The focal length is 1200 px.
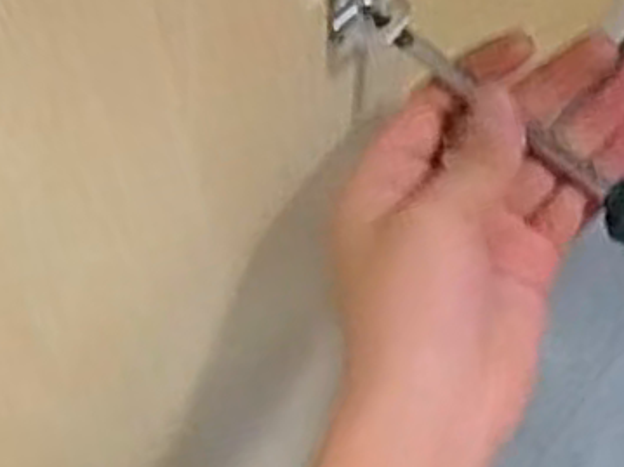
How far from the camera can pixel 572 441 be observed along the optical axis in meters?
1.35

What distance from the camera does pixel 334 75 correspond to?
1.384 feet

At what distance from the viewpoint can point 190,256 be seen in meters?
0.42

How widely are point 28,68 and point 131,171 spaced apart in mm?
70

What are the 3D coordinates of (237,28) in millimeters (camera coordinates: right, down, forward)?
(-20, -58, 352)

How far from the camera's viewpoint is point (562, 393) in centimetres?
136.7

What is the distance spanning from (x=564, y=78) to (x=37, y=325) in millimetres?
184

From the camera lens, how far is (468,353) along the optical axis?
0.36m

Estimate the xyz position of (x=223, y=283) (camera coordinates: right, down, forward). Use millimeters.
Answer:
(-32, 19, 455)

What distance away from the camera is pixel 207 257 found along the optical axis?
431mm

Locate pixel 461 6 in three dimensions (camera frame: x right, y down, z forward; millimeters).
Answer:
(101, -151, 801)

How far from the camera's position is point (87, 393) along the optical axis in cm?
42.3

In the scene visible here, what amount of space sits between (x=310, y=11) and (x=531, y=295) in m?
0.12

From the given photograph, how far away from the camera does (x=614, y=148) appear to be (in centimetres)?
38.6

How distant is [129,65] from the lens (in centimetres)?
32.2
